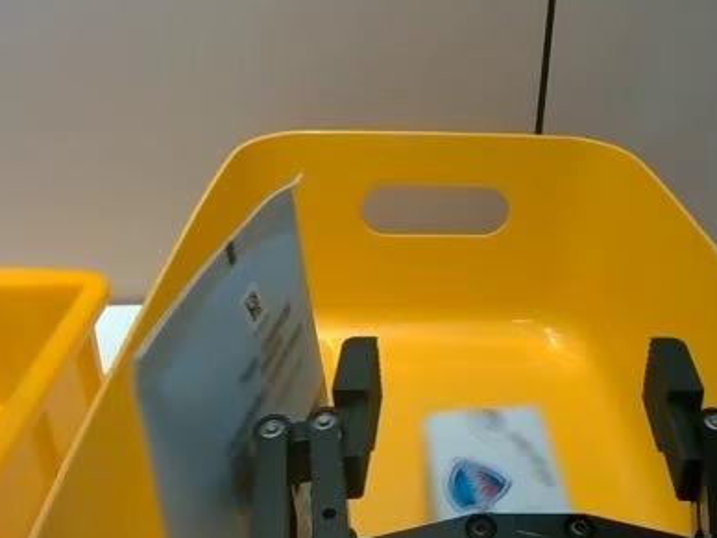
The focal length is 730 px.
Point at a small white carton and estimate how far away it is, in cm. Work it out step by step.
Position in the image: (486, 470)
Endpoints: (429, 465), (554, 459)
Span in the image = √((554 − 429)² + (465 − 459)²) = 125 px
Real span ≈ 5.4 cm
Depth = focal length × real span / span in the image = 730 × 5.4 / 125 = 31.5 cm
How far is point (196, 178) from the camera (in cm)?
40.3
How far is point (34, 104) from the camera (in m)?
0.372
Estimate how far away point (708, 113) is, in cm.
42.4
